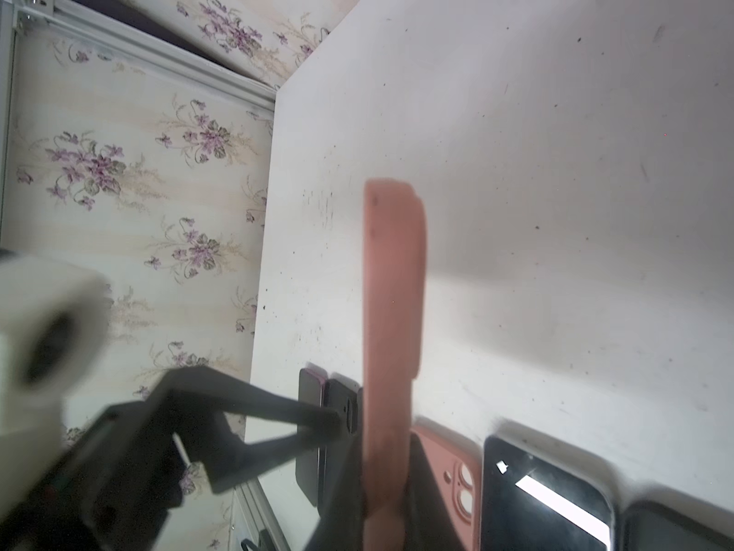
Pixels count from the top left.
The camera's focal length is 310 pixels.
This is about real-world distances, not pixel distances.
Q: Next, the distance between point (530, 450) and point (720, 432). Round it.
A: 8 centimeters
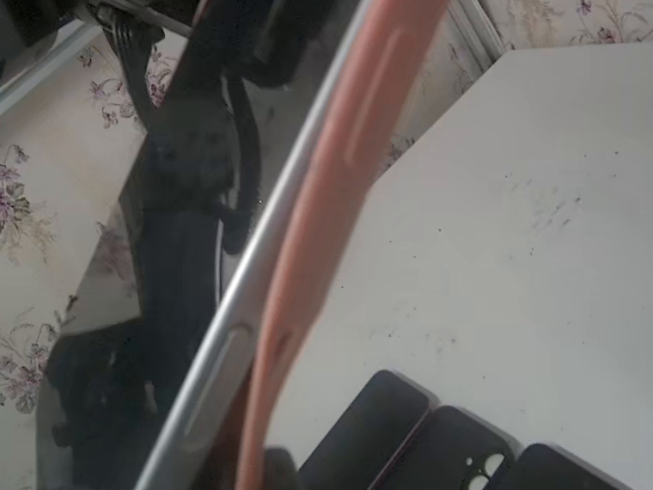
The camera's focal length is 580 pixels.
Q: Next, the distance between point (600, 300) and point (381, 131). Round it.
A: 45 centimeters
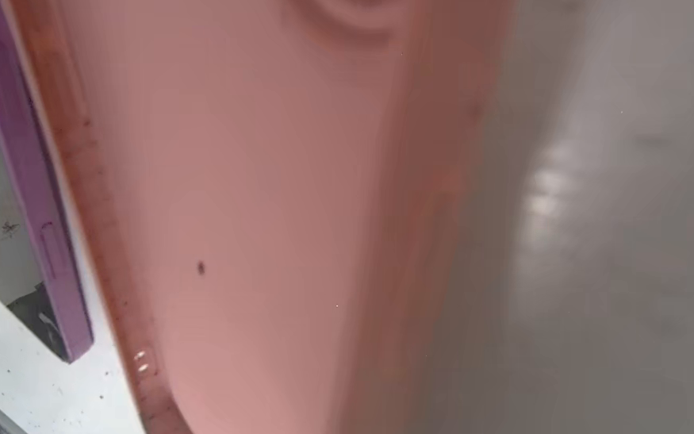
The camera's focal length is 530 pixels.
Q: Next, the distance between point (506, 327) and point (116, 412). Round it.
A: 16 centimeters
